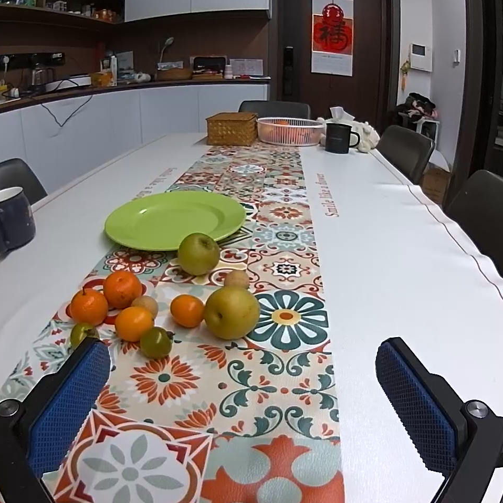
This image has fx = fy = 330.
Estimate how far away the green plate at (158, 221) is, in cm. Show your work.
True span ~ 21.6 cm
Edges: (105, 230), (244, 210)
Apparent span = sqrt((244 - 105)**2 + (230 - 210)**2) = 140 px
Distance = focal length * true span / apparent span = 330 * 21.6 / 140 = 50.9 cm
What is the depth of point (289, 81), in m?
2.29
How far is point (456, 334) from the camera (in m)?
0.28
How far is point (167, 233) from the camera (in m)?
0.47
